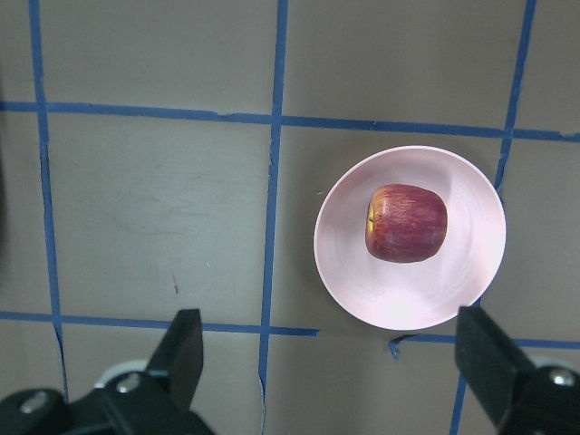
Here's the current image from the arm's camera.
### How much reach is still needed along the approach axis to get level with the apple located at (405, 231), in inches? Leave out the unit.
8.6

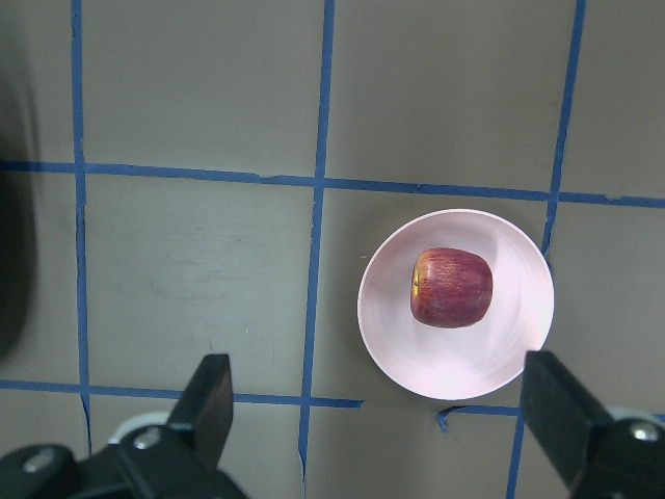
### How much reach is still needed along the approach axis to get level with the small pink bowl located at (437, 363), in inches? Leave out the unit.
13.0

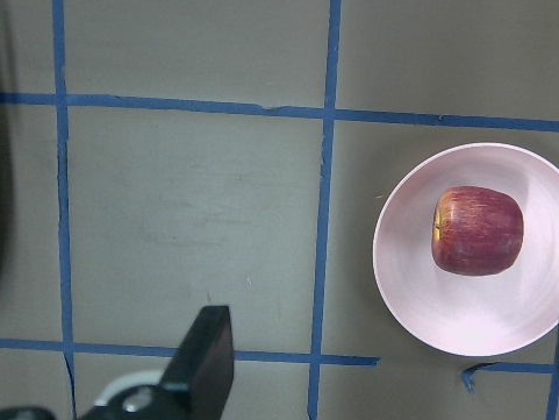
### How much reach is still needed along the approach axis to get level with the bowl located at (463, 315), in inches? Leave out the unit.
13.0

